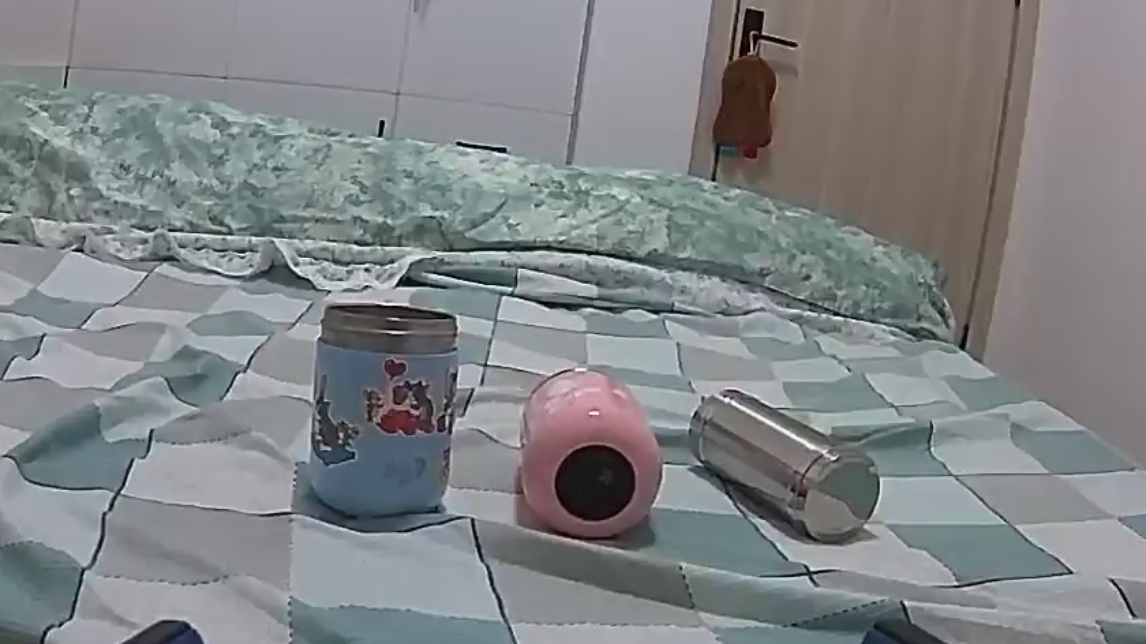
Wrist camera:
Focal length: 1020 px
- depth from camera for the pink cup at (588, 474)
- 0.575 metres.
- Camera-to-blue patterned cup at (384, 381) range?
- 0.548 metres.
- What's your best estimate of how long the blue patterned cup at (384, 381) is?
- 0.116 metres.
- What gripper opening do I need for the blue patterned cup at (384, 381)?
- 0.078 metres.
